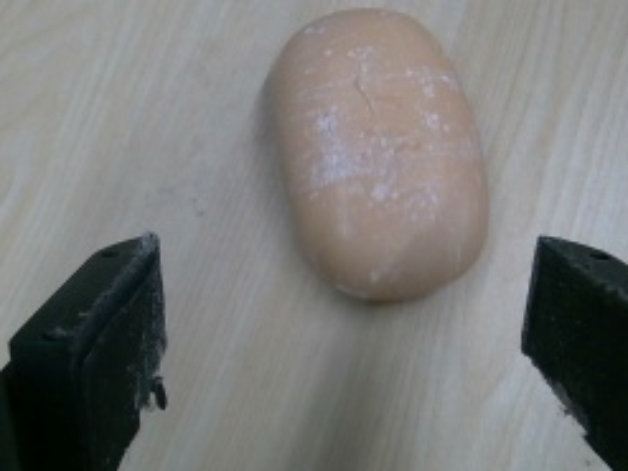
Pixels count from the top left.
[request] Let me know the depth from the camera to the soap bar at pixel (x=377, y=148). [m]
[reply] It's 0.150 m away.
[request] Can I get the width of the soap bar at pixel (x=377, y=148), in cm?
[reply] Looks like 5.6 cm.
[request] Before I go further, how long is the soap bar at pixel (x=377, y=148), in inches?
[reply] I make the soap bar at pixel (x=377, y=148) about 3.5 in.
